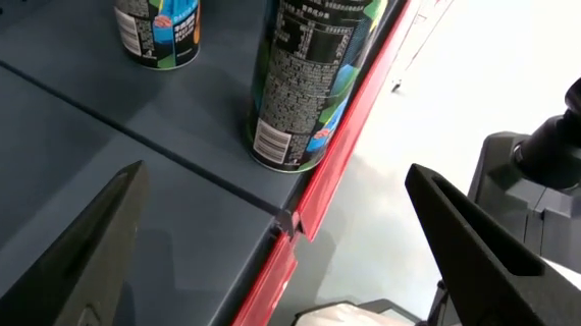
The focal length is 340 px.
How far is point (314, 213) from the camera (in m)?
0.262
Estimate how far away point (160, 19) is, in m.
0.251
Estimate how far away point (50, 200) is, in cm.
22.1
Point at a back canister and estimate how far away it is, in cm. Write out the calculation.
Location: (158, 30)
Edge pixels: (120, 35), (199, 35)
Apparent span = 199 - 120 = 79 px
True span ~ 6.3 cm
Distance = focal length * true span / apparent span = 340 * 6.3 / 79 = 27.1 cm
